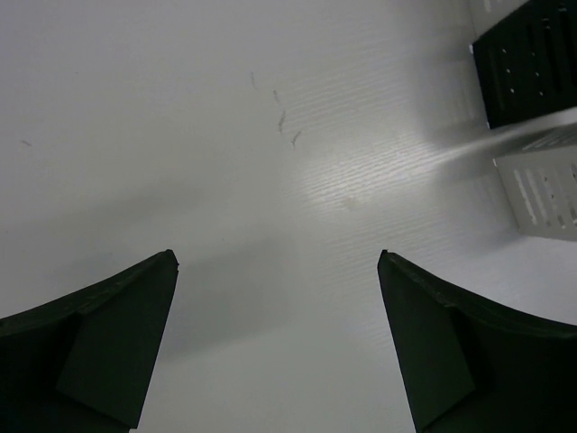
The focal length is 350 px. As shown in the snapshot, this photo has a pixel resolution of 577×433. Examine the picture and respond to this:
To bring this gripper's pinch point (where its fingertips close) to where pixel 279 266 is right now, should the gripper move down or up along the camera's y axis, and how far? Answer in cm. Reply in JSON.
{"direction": "down", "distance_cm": 2.2}

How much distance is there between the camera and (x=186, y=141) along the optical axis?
0.924ft

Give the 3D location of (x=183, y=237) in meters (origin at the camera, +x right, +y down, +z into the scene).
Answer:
(-0.087, 0.017, 0.284)

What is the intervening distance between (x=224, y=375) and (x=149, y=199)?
0.157 m

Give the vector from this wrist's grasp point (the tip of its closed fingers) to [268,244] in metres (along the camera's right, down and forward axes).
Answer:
(-0.013, 0.004, 0.142)

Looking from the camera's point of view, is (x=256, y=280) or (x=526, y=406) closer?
(x=526, y=406)

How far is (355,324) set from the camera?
0.301 metres

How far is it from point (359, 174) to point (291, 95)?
8.6cm

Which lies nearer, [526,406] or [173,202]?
[526,406]

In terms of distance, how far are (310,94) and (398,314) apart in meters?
0.214

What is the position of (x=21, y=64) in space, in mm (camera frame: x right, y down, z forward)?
(-207, -117, 268)

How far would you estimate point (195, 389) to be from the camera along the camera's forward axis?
11.44 inches

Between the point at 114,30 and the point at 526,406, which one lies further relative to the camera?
the point at 114,30

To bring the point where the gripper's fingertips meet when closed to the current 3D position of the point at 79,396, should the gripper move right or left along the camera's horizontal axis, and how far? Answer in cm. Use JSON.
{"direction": "left", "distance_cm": 4.3}

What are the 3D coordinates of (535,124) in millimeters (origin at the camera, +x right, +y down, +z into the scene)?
(215, -81, 308)

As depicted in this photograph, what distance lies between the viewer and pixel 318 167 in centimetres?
29.2

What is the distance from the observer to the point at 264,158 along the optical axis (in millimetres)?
288

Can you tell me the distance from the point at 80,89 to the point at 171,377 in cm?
24.1

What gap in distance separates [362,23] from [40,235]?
1.020 feet

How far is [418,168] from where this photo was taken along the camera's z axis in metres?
0.300

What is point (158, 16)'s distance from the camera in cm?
27.6

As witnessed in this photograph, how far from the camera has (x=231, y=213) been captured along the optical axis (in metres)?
0.287

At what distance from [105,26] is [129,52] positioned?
0.086 ft

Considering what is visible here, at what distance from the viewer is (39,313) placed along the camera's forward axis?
8.5cm

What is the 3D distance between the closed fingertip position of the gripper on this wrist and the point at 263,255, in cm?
14.4
